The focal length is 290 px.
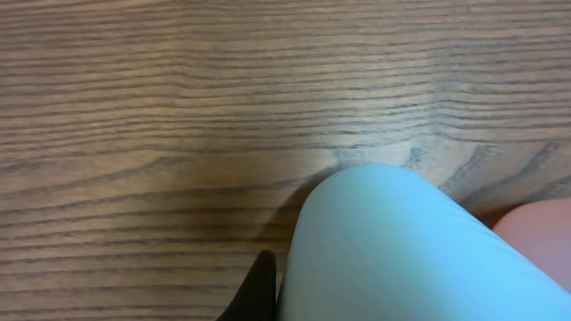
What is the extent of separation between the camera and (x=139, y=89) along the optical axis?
150mm

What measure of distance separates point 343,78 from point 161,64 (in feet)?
0.311

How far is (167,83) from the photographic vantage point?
150mm

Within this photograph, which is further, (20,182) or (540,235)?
(20,182)

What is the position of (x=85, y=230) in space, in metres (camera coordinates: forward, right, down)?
(0.144, -0.101, 0.035)

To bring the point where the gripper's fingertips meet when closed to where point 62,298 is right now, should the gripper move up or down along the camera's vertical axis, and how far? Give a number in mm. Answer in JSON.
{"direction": "down", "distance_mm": 34}

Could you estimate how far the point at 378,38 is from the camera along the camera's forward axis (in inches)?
5.69

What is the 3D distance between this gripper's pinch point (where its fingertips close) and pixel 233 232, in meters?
0.050

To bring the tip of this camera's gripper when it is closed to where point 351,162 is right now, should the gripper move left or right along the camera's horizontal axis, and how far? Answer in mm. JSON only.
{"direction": "right", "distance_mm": 32}

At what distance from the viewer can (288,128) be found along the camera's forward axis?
143 millimetres

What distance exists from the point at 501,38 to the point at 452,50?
0.024m

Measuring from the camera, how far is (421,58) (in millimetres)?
142

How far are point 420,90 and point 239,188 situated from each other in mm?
100

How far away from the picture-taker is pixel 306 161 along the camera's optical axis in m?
0.141

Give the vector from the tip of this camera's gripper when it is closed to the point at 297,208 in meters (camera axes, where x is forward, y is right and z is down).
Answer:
(0.043, 0.006, -0.011)

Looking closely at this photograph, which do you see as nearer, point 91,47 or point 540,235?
point 540,235

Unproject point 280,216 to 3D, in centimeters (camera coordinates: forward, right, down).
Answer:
(13.9, -0.3, 2.6)

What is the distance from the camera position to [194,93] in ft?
0.485

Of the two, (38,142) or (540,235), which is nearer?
(540,235)

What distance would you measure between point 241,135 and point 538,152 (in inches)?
5.55

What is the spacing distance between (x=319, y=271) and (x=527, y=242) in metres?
0.114

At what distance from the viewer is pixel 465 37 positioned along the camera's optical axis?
0.465 ft

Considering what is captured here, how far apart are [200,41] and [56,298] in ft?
0.484

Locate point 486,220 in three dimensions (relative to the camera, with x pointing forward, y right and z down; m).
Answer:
(0.132, 0.092, 0.027)

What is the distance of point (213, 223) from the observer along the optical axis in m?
0.140
